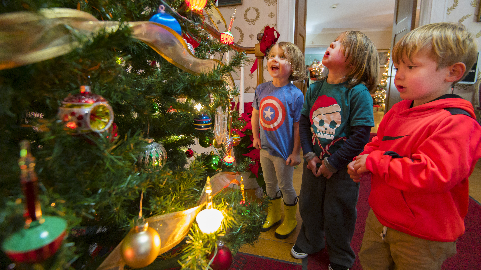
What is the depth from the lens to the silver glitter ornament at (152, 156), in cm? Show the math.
Edge pixels: (158, 143), (147, 171)
True size across the view ~ 6.8 cm
Size in pixels = sqrt((158 - 147)**2 + (171 - 143)**2) = 30 px
Focal length ~ 220 px
Depth = focal length * true size / size in pixels = 220 * 6.8 / 30 = 49.9 cm
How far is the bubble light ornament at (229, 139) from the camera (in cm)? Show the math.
Edge pixels: (228, 107), (229, 166)
True size across the view ~ 23.6 cm
Size in pixels = sqrt((229 - 228)**2 + (166 - 107)**2) = 59 px
Depth = focal length * true size / size in pixels = 220 * 23.6 / 59 = 88.0 cm
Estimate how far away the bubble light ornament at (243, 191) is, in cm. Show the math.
Edge pixels: (241, 176), (241, 204)
True size across the view ~ 9.1 cm
Size in pixels = 204 - 176 = 28 px
Depth = focal length * true size / size in pixels = 220 * 9.1 / 28 = 71.5 cm
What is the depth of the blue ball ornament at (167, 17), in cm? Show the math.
Edge pixels: (149, 19), (181, 33)
True size across the view ~ 8.1 cm
Size in pixels = sqrt((181 - 149)**2 + (33 - 19)**2) = 35 px
Depth = focal length * true size / size in pixels = 220 * 8.1 / 35 = 50.9 cm
